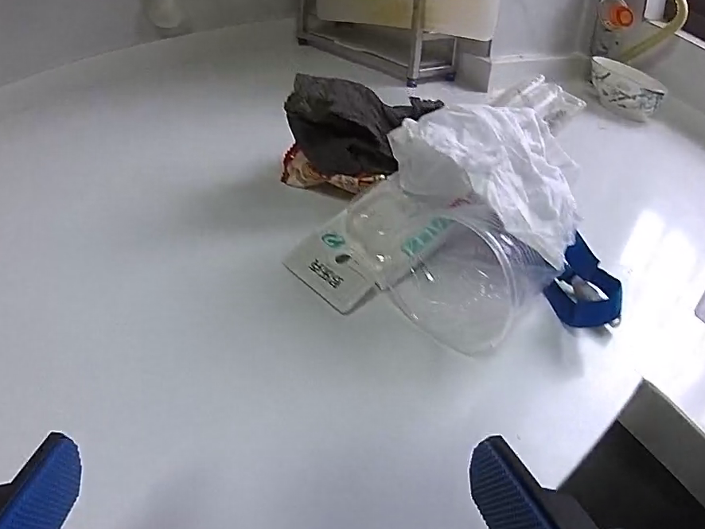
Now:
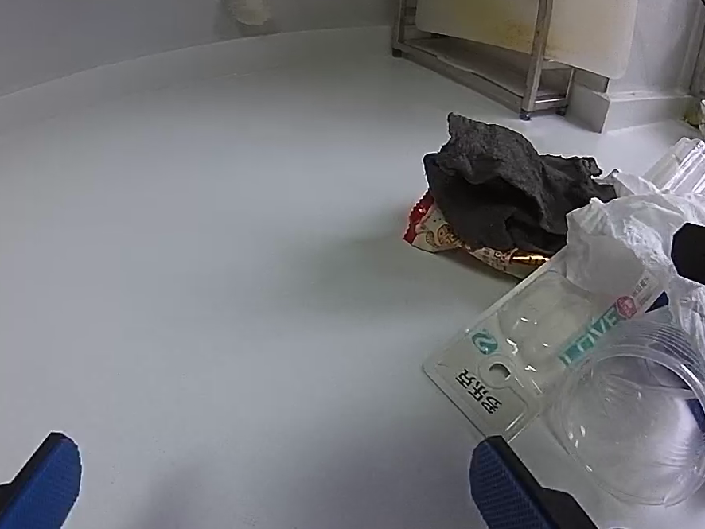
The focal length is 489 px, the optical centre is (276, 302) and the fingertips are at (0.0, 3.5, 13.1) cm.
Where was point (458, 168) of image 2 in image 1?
[300, 110]
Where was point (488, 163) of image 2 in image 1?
[324, 104]
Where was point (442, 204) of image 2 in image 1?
[302, 146]
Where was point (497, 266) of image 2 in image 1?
[350, 189]
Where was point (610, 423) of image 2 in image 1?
[447, 294]
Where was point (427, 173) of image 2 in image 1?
[290, 124]
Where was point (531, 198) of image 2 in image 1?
[365, 128]
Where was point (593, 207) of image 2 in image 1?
[404, 124]
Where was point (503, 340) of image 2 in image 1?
[349, 237]
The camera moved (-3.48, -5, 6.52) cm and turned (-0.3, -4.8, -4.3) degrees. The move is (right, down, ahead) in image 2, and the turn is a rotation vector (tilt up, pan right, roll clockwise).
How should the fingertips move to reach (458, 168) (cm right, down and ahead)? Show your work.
In image 1: (300, 110)
Lens distortion: too large to triangulate
Depth ≈ 19.7 cm
Right of the camera ≈ 7.9 cm
Down from the camera ≈ -5.9 cm
From the fingertips = (right, down, depth) - fingertips = (7.9, -5.9, 19.7) - (0.0, 3.5, 13.1) = (7.9, -9.4, 6.6) cm
Between the fingers? no
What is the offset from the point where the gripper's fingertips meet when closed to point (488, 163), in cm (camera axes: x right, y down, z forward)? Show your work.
In image 1: (324, 104)
Lens distortion: too large to triangulate
Depth ≈ 19.3 cm
Right of the camera ≈ 9.3 cm
Down from the camera ≈ -6.1 cm
From the fingertips = (right, down, depth) - fingertips = (9.3, -6.1, 19.3) - (0.0, 3.5, 13.1) = (9.3, -9.6, 6.2) cm
Between the fingers? no
